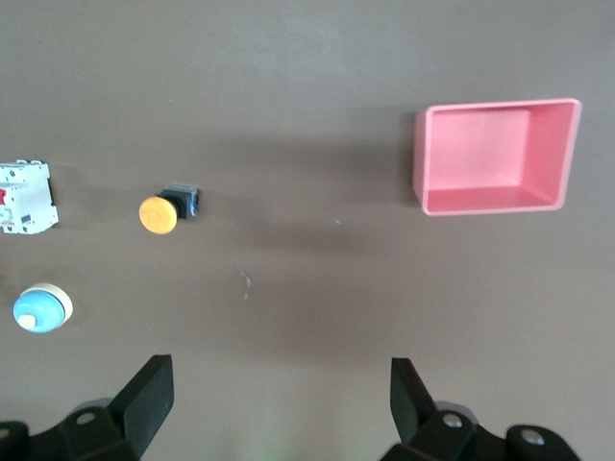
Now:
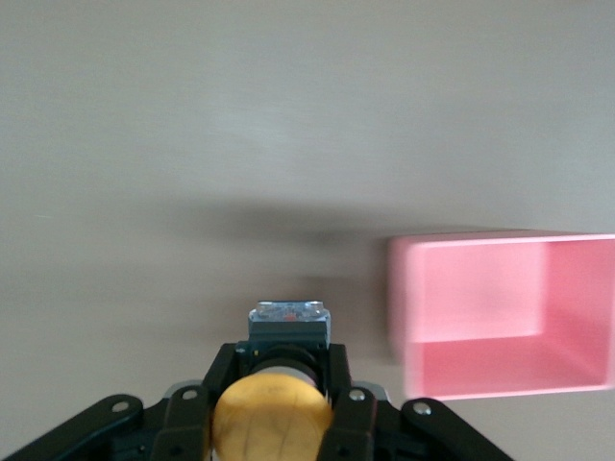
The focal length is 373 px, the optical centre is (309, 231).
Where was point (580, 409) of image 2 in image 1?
[546, 239]
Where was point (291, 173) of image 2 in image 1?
[344, 65]
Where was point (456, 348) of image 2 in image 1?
[459, 192]
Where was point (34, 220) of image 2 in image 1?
[167, 106]
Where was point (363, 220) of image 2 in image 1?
[395, 100]
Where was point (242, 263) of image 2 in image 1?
[310, 134]
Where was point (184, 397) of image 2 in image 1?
on the gripper
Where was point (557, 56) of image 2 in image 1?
out of view
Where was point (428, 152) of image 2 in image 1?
[444, 46]
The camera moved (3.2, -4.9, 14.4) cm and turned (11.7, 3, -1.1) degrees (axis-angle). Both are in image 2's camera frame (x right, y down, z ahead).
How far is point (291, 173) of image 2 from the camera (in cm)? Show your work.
Match in image 1: (344, 65)
Lens distortion: small
Corrected for the turn = (344, 65) rotated by (-11.7, -3, 1.1) degrees = (325, 151)
Parallax in x = 325 - 291 = 34 px
Pixels from centre = 325 - 309 = 16 px
Depth = (focal length * move right - pixels from centre * move ahead) / parallax = (373 * 3.2 - 16 * 14.4) / 34 = (1193.6 - 230.4) / 34 = 963.2 / 34 = 28.3 cm
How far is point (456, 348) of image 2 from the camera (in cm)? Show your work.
Match in image 1: (459, 192)
Lens distortion: small
Corrected for the turn = (459, 192) rotated by (-11.7, -3, 1.1) degrees = (437, 271)
Parallax in y = 271 - 348 = -77 px
Pixels from centre = 271 - 231 = 40 px
Depth = (focal length * move down - pixels from centre * move ahead) / parallax = (373 * (-4.9) - 40 * 14.4) / (-77) = (-1827.7 - 576) / (-77) = -2403.7 / (-77) = 31.2 cm
